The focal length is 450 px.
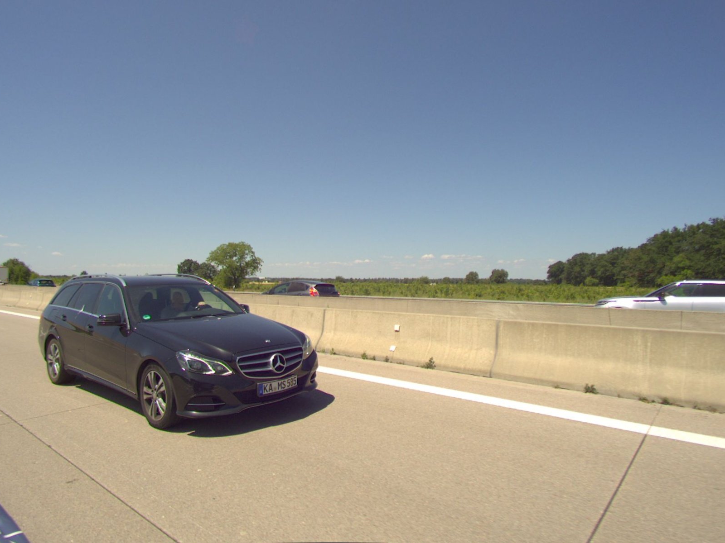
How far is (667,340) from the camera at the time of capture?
5542 mm

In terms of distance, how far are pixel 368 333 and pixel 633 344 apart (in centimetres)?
400

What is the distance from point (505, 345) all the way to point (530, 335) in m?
0.37

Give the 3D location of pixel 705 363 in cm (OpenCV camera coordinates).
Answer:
(384, 100, 532)

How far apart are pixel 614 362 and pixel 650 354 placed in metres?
0.38

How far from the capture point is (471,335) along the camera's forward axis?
699 cm

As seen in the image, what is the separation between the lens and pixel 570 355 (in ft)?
20.2

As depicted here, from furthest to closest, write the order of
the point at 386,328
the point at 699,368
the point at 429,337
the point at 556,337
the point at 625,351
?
the point at 386,328, the point at 429,337, the point at 556,337, the point at 625,351, the point at 699,368

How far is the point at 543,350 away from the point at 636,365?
41.8 inches

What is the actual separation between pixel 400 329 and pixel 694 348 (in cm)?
397

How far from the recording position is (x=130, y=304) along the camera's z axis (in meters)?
7.90

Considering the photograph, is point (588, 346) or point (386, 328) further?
point (386, 328)

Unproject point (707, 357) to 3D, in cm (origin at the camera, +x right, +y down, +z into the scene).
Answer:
(385, 94, 533)

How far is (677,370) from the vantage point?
547 cm

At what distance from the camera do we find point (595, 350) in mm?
5985

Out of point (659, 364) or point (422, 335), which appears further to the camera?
point (422, 335)

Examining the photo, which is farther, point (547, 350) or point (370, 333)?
point (370, 333)

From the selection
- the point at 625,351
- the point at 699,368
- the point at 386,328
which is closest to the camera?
the point at 699,368

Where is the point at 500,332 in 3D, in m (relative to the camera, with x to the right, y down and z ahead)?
(2.00, 0.87, 6.71)

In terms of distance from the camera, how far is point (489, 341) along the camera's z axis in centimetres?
683

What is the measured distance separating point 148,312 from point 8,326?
9.88m

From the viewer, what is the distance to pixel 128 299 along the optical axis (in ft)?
26.3

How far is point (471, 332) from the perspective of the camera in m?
7.00
